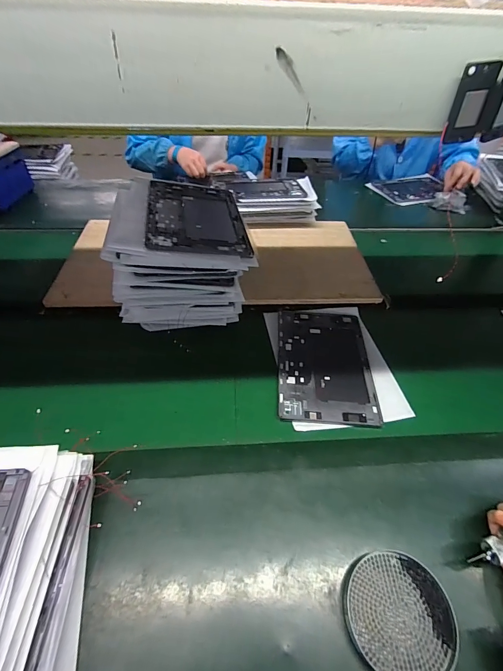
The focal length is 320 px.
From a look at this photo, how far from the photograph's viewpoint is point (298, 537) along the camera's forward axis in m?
0.408

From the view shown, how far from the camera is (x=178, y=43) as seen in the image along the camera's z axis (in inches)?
18.44

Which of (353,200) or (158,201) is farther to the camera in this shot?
(353,200)

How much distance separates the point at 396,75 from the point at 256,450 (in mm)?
448

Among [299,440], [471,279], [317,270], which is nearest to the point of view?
[299,440]

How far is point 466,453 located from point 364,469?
164 mm

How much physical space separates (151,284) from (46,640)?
432 millimetres

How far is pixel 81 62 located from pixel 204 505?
627mm

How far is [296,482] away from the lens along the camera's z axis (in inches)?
17.58

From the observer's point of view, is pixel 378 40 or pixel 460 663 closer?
pixel 378 40

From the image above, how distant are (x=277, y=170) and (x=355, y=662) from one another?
261.4cm

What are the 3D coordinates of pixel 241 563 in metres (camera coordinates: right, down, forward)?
(-0.012, 0.272, 0.386)

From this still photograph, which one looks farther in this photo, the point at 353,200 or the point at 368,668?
the point at 353,200

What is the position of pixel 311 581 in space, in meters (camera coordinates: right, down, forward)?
(0.070, 0.287, 0.377)

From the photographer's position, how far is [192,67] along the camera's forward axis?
491 mm

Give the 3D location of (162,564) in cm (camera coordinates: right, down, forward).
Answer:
(-10.5, 27.1, 38.1)

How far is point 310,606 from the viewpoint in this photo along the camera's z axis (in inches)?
14.29

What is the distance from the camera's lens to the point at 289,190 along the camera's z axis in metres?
0.922

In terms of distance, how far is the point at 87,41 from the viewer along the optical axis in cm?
42.6

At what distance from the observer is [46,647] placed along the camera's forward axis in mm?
306

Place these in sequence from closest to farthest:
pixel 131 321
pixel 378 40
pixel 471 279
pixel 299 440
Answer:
pixel 378 40, pixel 299 440, pixel 131 321, pixel 471 279

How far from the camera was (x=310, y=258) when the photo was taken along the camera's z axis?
31.22 inches

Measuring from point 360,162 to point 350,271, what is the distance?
69.6 centimetres
